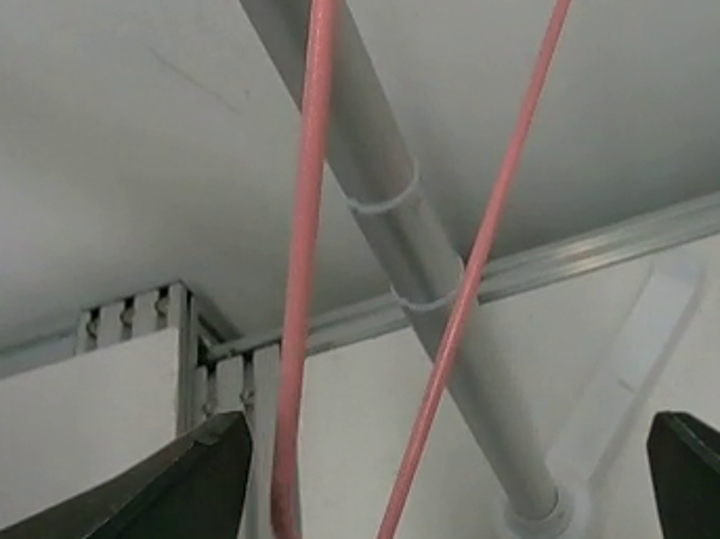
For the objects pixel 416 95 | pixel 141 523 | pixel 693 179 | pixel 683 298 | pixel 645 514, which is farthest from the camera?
pixel 693 179

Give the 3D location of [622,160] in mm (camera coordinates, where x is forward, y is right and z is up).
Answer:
(619, 201, 84)

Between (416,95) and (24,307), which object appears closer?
(416,95)

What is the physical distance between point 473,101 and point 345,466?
0.858ft

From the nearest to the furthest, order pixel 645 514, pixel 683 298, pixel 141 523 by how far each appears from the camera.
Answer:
pixel 141 523, pixel 645 514, pixel 683 298

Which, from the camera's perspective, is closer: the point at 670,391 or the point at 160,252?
the point at 670,391

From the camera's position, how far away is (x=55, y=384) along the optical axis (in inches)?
24.85

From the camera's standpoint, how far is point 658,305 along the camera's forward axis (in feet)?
1.61

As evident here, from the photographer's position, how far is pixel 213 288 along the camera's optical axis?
2.275 ft

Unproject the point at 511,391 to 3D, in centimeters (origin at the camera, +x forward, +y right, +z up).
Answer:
(31.4, 5.9, -4.7)

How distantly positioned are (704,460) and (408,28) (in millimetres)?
453

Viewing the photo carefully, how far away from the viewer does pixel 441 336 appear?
26.4 centimetres

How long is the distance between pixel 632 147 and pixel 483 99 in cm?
12.8

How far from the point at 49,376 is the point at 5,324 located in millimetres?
102

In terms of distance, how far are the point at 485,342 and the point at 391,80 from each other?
314 millimetres

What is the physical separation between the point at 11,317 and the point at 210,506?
2.076ft

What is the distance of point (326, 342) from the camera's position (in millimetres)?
594

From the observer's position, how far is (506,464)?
354mm

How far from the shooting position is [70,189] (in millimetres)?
608

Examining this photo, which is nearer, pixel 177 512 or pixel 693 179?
pixel 177 512

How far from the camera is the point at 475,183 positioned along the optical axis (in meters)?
0.63

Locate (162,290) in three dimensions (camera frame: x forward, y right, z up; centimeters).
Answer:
(67.4, -15.4, -1.7)

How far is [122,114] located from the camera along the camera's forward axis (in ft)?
1.85
